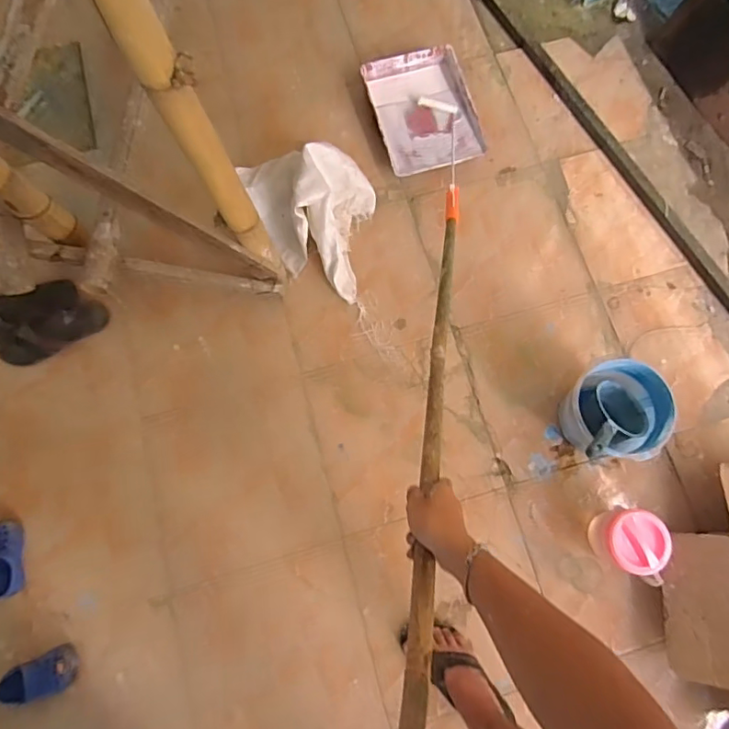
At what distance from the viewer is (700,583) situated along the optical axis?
43.61 inches

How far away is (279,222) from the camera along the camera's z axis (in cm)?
147.4

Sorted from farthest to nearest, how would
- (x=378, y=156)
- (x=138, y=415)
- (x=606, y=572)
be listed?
(x=378, y=156)
(x=138, y=415)
(x=606, y=572)

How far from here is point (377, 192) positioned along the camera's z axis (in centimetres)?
148.6

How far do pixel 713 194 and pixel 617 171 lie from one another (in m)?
0.286

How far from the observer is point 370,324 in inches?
55.03

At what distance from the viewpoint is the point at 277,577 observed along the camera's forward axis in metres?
1.264

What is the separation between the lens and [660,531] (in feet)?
3.675

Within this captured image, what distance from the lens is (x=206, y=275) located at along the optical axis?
4.648ft

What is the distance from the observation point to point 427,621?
0.599 m

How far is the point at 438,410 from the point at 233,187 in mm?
613

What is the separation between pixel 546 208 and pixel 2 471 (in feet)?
5.042

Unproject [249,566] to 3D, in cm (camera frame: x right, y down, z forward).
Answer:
(-26.1, 46.1, 127.3)

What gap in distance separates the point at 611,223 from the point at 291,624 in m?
1.301

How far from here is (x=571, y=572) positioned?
1233 millimetres

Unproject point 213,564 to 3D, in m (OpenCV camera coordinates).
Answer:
(-0.343, 0.456, 1.275)

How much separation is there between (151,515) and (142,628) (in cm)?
23.7

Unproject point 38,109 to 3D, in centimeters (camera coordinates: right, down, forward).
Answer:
(-98.3, -77.0, 163.0)

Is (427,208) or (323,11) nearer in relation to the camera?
(427,208)

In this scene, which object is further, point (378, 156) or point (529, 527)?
point (378, 156)

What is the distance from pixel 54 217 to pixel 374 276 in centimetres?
76.9

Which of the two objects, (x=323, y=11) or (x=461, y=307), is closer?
(x=461, y=307)

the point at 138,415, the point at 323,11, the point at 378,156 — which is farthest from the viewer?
the point at 323,11
